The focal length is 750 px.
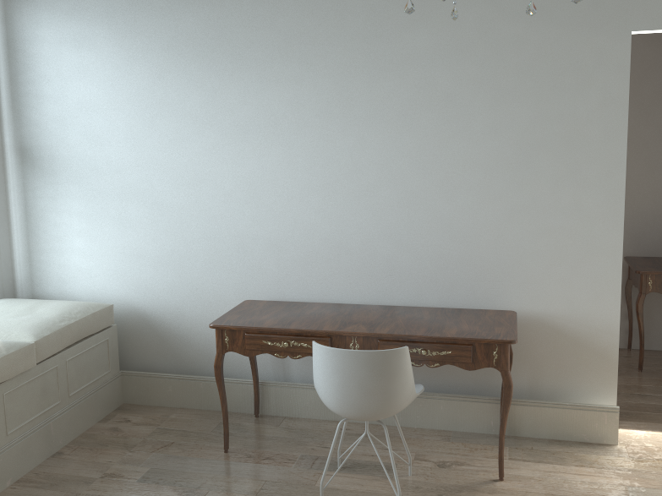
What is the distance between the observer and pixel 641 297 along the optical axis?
4785mm

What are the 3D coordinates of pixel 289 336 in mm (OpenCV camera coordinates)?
(-196, 417, 3525)

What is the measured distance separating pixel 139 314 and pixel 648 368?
10.6 ft

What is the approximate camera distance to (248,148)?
408cm

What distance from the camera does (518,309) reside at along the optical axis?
12.8 ft

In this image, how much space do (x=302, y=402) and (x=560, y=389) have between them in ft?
4.46

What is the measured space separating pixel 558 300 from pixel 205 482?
1.94 meters

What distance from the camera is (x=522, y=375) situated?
3937 millimetres

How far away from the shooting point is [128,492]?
131 inches

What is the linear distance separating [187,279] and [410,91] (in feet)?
5.38

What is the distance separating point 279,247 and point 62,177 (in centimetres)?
139

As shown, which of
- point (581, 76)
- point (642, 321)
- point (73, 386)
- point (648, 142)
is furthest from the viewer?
point (648, 142)

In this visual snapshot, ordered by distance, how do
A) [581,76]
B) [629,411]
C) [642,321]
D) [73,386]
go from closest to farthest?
[581,76]
[73,386]
[629,411]
[642,321]

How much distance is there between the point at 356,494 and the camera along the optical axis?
10.8ft

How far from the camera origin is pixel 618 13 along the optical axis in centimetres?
356

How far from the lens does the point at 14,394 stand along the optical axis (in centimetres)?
343

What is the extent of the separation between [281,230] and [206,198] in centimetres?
47

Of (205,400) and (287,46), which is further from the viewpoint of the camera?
(205,400)

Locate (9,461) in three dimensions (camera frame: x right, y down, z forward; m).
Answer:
(-1.48, 0.98, 3.39)

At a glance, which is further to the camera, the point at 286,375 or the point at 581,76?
the point at 286,375

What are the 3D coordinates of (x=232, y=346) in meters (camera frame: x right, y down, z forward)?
(-0.48, 0.48, 3.62)

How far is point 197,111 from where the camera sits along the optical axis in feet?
13.5

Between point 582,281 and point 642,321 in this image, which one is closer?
point 582,281
